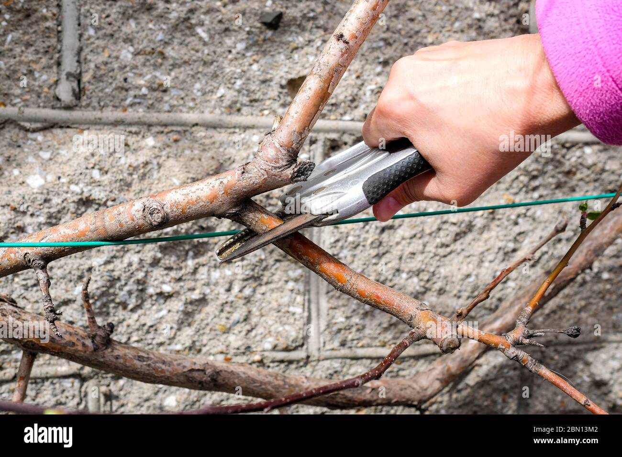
Would you say the tree branch near <507, 271> lies more than 1 metre from where the camera is? Answer yes or no.
no
Straight-line distance, the thick tree branch near <352, 278> to the black rubber grip near <394, 174>? I need it in m. Roughly is fine. Number only.
0.07
So how far away from us is the thick tree branch near <352, 278> in this picture? I need it in m. Roughly is fine. Number only.
0.43
How far is the tree branch near <507, 271> to the pruning shears near <336, 192>? I need it in m. Roughly is fine. Number only.
0.14
how far away is the thin twig near <317, 390> from the camera in this shot
I need it in m. Roughly is fine. Number only.
0.46
camera to the black rubber grip near <394, 174> distance pls
I need it in m. Roughly is fine. Number only.
0.43
